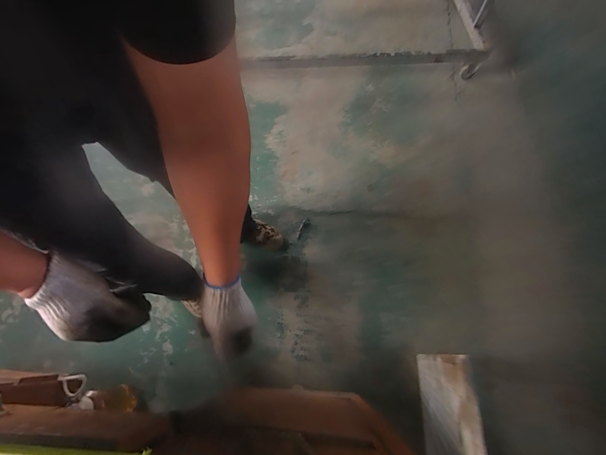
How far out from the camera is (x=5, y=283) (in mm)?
305

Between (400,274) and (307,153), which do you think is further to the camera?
(307,153)

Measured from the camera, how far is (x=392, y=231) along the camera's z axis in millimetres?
1107

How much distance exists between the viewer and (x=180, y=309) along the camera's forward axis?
102.8cm

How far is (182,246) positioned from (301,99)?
983 millimetres

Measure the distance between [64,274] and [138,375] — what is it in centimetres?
77.1

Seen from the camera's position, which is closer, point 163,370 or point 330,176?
point 163,370

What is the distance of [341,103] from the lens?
4.594ft

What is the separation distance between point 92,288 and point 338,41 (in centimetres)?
185.0

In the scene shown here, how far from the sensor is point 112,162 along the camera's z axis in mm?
1233

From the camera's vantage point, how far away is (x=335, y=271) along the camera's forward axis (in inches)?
42.09

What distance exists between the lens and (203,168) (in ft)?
1.00

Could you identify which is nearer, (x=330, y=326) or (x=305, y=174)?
(x=330, y=326)

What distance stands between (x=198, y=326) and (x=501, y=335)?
3.649 ft

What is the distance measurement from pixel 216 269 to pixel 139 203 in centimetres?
104.4

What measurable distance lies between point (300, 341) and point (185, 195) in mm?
783

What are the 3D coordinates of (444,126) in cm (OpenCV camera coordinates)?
(72.6, -51.6, 139.8)

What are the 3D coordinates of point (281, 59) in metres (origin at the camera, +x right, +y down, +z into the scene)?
(-0.111, -0.882, 1.432)

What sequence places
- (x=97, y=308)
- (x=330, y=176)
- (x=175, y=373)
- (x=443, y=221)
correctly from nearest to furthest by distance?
(x=97, y=308)
(x=175, y=373)
(x=443, y=221)
(x=330, y=176)

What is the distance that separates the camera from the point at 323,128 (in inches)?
54.23

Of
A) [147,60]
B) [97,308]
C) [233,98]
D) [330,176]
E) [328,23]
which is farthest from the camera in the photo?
[328,23]

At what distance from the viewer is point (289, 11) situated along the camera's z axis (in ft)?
5.88

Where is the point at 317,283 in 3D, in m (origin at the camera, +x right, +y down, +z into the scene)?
(0.057, 0.217, 1.051)
